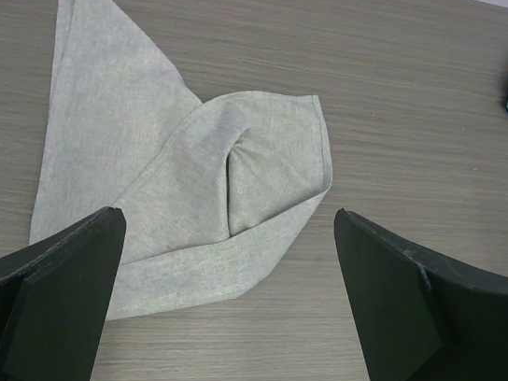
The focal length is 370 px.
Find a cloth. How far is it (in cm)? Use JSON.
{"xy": [216, 183], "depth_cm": 40.5}
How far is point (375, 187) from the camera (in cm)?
48.5
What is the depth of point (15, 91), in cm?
41.5
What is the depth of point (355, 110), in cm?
51.5
